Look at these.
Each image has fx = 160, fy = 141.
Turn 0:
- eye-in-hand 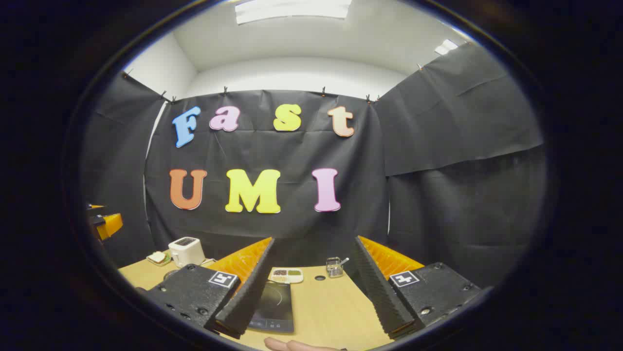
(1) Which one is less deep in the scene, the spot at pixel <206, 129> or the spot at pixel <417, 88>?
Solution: The spot at pixel <417, 88>.
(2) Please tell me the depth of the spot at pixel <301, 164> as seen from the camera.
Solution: 101.9 cm.
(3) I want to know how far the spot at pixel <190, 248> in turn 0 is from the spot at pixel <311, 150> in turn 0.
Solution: 103.7 cm.
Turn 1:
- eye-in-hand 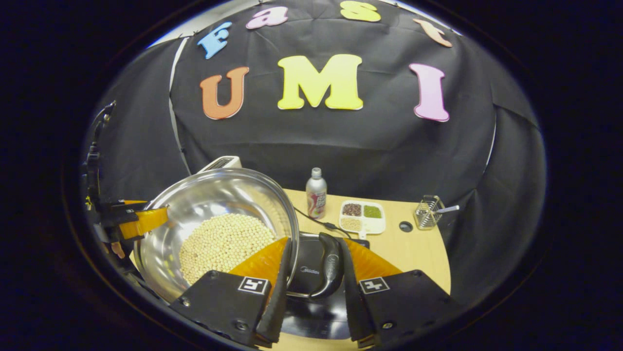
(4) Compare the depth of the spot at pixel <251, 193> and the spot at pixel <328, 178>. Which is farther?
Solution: The spot at pixel <328, 178>.
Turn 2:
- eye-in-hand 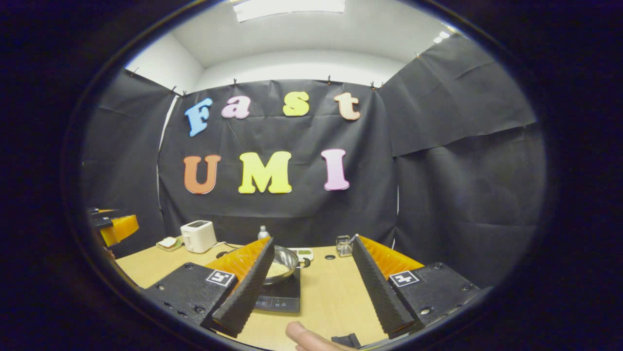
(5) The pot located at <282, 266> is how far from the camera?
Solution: 52.0 cm.
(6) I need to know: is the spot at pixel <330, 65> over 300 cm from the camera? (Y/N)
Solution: N.
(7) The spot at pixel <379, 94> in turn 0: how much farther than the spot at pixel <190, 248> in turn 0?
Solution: 69.8 cm.
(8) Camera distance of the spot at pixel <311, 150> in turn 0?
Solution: 104.4 cm.
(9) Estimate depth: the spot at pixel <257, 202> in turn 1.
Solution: 23.8 cm.
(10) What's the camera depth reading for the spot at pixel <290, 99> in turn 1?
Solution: 58.0 cm.
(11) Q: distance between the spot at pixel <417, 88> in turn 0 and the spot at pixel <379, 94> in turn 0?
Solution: 67.9 cm.
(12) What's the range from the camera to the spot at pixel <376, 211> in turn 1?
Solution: 52.7 cm.
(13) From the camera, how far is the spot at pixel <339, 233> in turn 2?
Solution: 97.4 cm.
